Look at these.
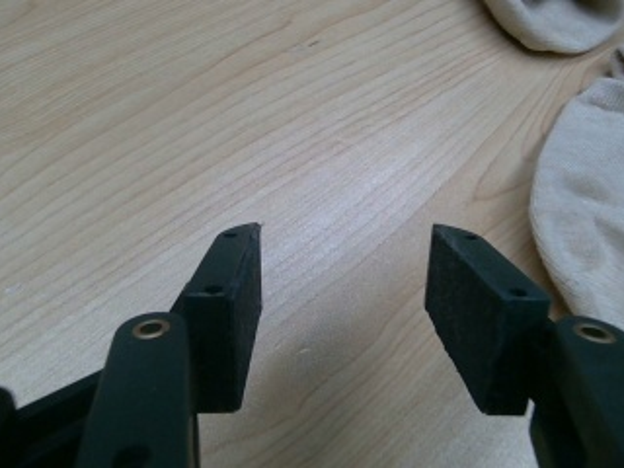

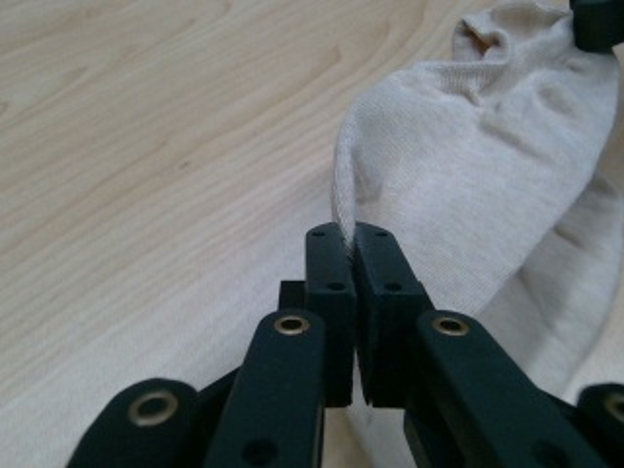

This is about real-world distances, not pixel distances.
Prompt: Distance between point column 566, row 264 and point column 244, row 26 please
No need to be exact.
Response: Around 10in

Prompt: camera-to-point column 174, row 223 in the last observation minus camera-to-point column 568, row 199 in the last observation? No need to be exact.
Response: Around 2in

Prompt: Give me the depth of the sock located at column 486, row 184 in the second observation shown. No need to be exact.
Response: Around 6in

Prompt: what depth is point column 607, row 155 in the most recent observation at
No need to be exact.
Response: Around 9in

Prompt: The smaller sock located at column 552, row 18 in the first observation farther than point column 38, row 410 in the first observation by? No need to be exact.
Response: Around 6in

